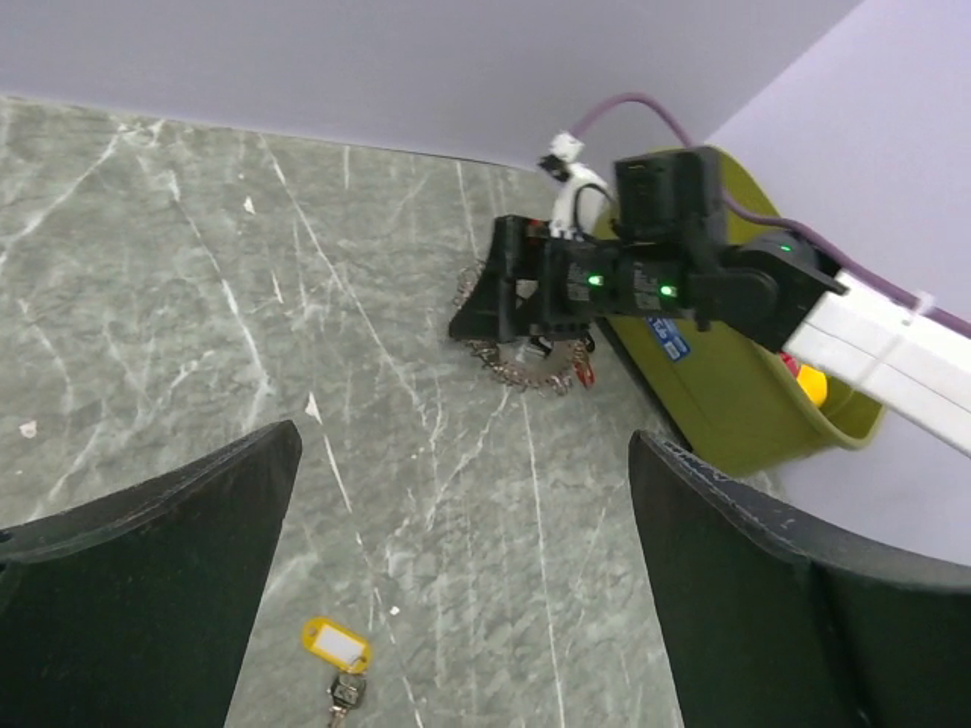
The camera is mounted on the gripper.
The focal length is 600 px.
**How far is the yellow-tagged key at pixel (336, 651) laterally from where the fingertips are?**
left 9.0 centimetres

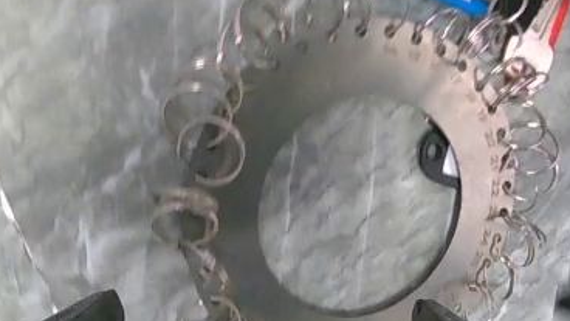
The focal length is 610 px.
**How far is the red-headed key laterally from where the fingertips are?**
right 11.0 centimetres

